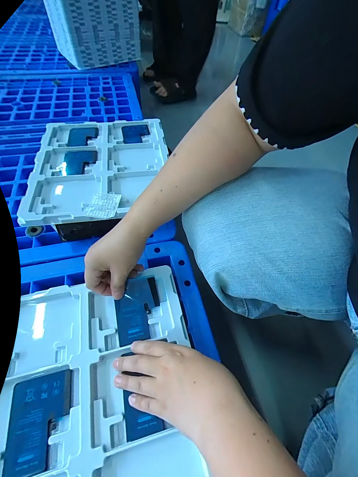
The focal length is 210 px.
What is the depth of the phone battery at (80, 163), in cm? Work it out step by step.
Edge pixels: (63, 159), (97, 159)
Actual size ≈ 7.1 cm
Size in the image = 97 − 63 = 34 px
Depth = focal length × actual size / size in the image = 210 × 7.1 / 34 = 43.9 cm
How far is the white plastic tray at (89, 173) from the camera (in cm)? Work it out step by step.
Edge pixels: (34, 159), (167, 159)
Actual size ≈ 28.7 cm
Size in the image = 167 − 34 = 133 px
Depth = focal length × actual size / size in the image = 210 × 28.7 / 133 = 45.3 cm
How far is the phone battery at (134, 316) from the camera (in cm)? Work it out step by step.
Edge pixels: (134, 278), (141, 340)
Actual size ≈ 9.5 cm
Size in the image = √((141 − 134)² + (340 − 278)²) = 62 px
Depth = focal length × actual size / size in the image = 210 × 9.5 / 62 = 32.2 cm
